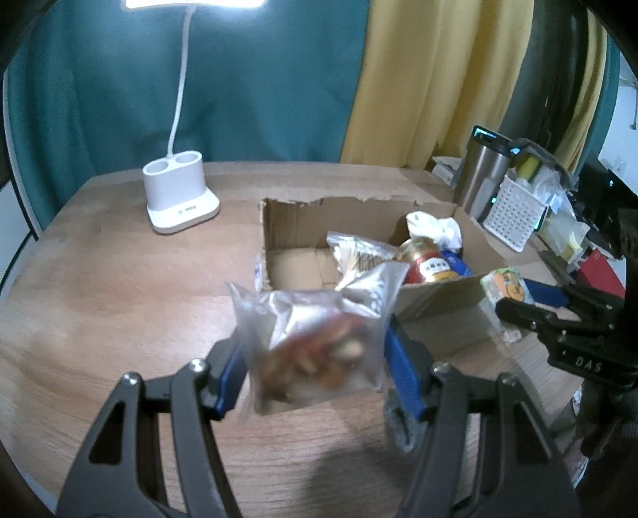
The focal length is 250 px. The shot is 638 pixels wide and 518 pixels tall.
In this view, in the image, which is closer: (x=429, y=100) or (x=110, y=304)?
(x=110, y=304)

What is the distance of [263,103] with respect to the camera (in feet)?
1.237

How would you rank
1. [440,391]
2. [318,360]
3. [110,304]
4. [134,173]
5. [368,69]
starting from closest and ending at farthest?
[440,391]
[318,360]
[110,304]
[368,69]
[134,173]

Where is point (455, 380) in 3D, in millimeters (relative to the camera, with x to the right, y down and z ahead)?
(46, 40, 65)

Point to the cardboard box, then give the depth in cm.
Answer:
[435,297], 20.0 cm

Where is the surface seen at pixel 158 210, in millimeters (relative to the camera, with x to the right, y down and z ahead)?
(-223, -69, 285)

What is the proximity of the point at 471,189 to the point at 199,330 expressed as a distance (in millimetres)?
470

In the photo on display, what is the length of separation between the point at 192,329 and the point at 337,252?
0.541 ft

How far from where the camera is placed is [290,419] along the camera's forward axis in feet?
0.506

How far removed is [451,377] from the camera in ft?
0.221

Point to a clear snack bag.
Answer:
(315,343)

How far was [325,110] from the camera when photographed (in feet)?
1.360

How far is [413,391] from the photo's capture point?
0.070m

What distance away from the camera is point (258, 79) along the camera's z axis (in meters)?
0.338

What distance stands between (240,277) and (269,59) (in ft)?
1.216

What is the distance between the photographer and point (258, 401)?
0.315 ft

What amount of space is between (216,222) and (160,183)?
9.8 centimetres

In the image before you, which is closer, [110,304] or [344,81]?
[110,304]

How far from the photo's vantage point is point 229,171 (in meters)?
0.422
